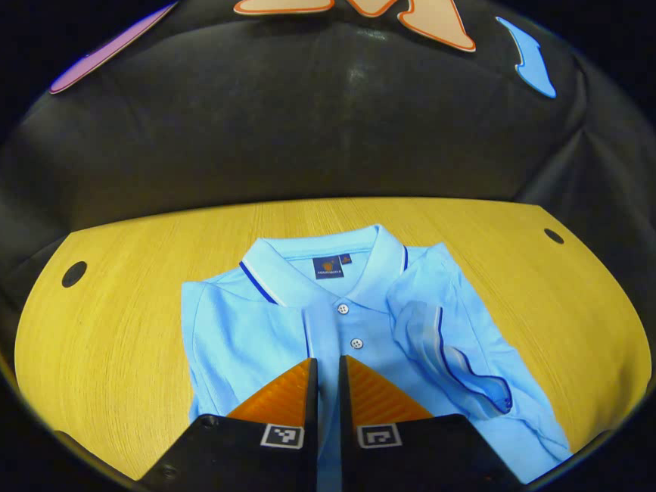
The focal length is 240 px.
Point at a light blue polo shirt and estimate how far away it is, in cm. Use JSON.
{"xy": [327, 296], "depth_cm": 20.2}
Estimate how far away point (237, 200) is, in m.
0.316
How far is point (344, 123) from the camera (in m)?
0.249
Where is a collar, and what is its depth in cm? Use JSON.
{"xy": [287, 287], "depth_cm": 20.8}
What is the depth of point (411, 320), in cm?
16.7
